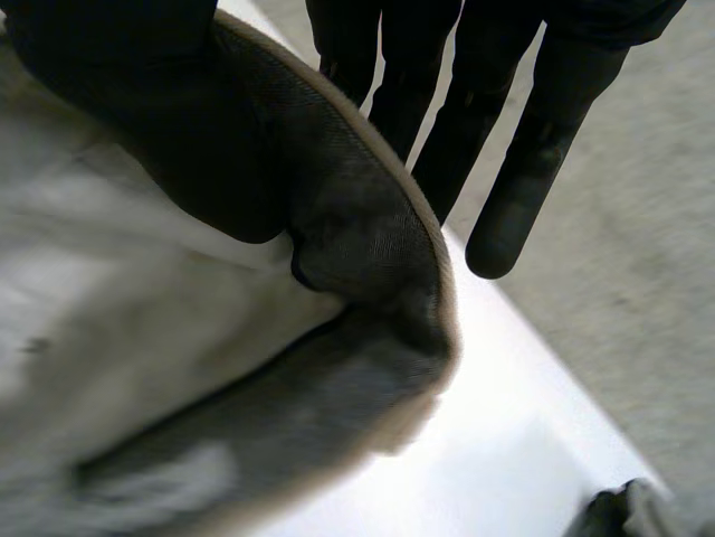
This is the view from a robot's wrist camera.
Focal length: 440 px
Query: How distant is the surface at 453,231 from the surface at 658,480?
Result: 16 inches
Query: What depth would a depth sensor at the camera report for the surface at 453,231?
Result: 24 inches
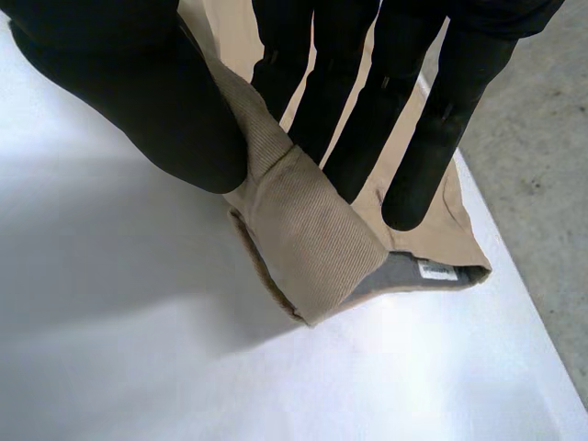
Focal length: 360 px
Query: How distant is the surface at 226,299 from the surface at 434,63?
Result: 25 inches
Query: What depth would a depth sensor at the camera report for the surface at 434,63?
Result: 25 inches
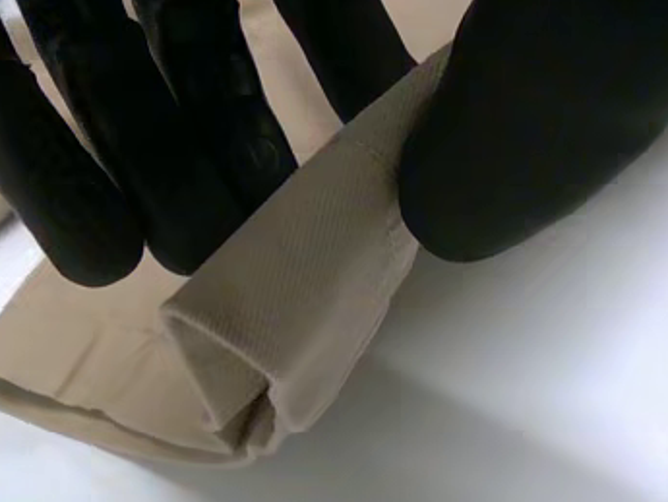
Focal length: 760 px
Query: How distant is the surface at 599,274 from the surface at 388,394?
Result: 3 inches
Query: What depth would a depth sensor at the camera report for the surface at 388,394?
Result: 9 inches
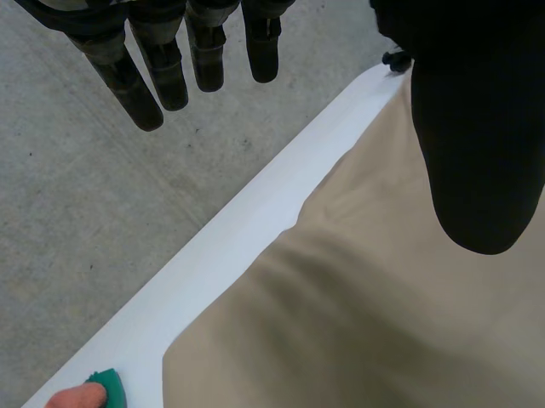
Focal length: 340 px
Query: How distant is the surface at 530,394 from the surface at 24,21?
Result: 32 inches
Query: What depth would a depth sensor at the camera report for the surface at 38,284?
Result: 24 inches
